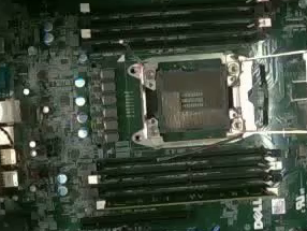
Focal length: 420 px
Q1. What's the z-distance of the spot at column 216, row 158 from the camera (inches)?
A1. 14 inches

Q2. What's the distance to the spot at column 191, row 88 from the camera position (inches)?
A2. 14 inches

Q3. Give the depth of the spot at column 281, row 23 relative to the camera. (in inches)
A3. 14 inches

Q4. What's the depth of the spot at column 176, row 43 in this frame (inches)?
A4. 14 inches

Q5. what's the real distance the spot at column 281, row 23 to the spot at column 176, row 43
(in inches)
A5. 4 inches

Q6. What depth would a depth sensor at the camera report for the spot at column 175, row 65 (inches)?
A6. 14 inches

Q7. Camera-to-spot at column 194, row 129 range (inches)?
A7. 14 inches

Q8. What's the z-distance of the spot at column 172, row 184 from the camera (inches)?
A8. 14 inches

